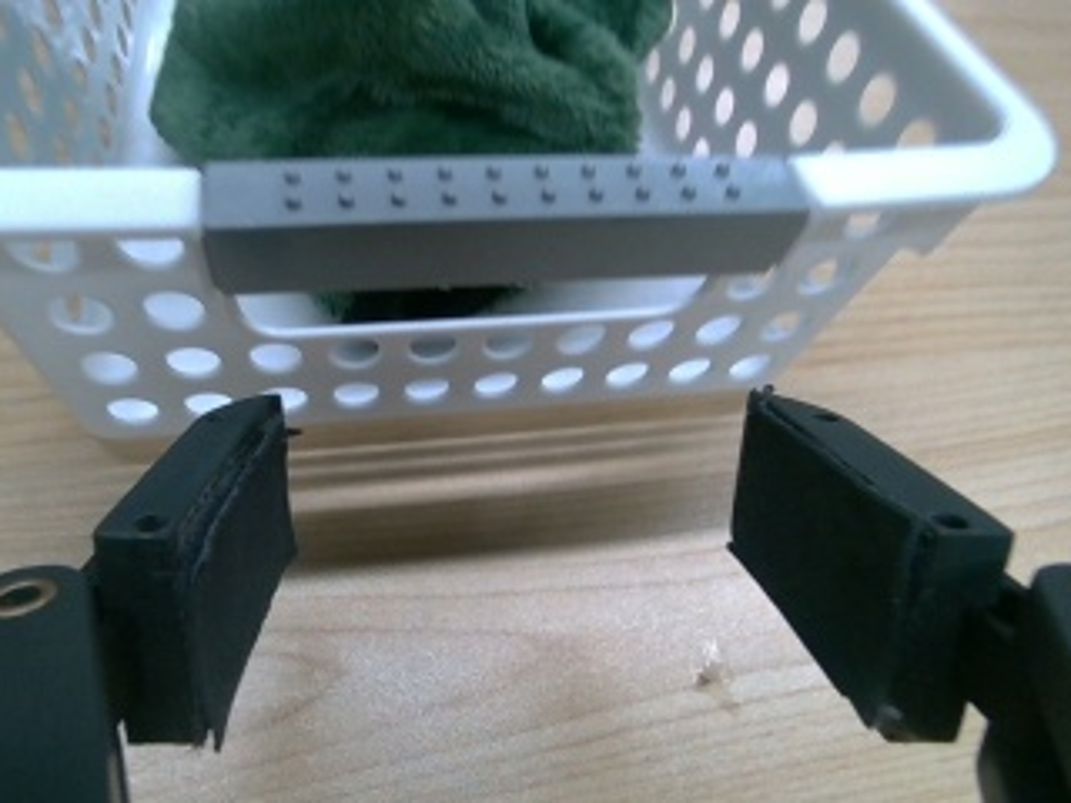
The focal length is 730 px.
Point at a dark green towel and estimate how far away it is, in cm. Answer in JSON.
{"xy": [299, 78], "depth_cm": 15.0}
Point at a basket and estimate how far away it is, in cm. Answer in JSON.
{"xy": [838, 125], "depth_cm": 14.7}
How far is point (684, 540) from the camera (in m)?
0.149
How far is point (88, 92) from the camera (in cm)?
17.5
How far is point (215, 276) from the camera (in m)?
0.092
